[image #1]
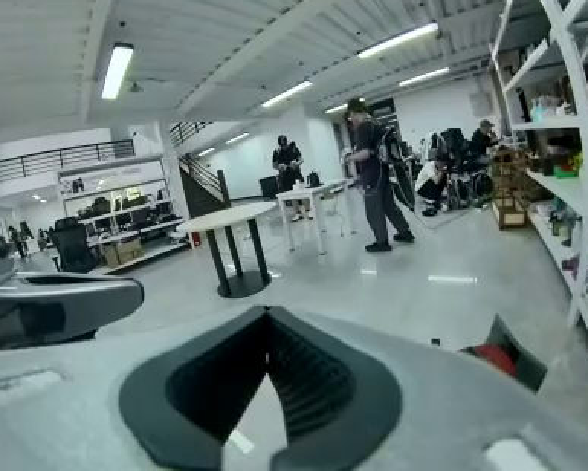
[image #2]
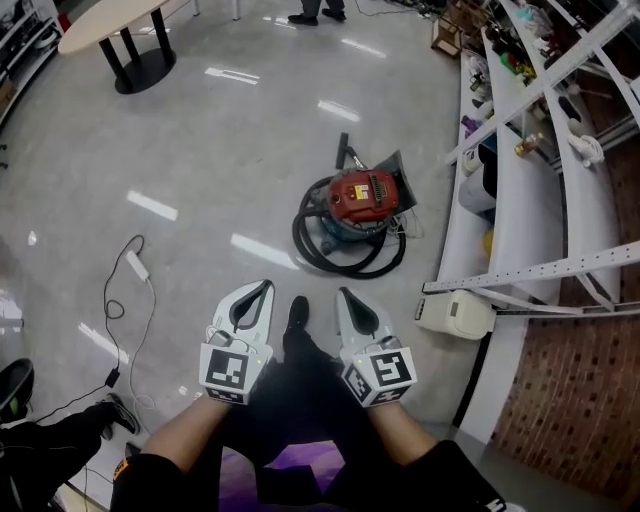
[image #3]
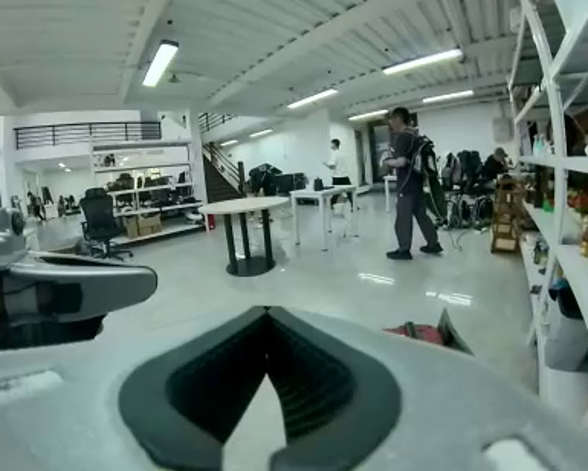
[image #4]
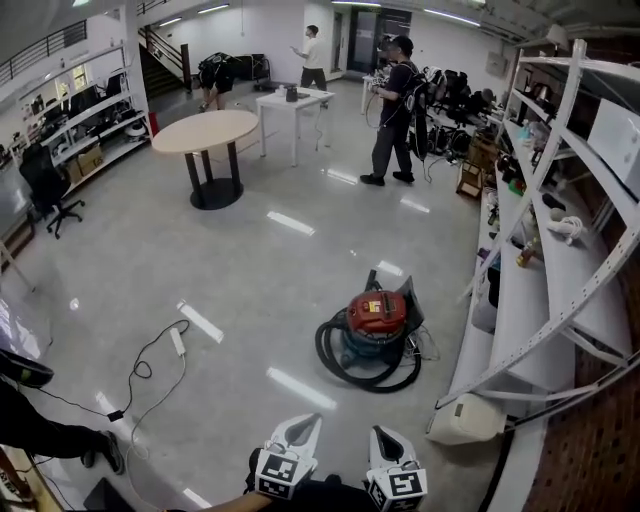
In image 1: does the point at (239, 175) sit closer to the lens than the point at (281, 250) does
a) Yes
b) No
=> b
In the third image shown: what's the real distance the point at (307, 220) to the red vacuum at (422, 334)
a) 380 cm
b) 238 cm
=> a
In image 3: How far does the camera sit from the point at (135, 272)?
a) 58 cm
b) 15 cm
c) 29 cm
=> b
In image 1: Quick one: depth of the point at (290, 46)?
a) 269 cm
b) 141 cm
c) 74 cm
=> a
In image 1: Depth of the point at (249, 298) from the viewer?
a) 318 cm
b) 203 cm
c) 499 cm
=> b
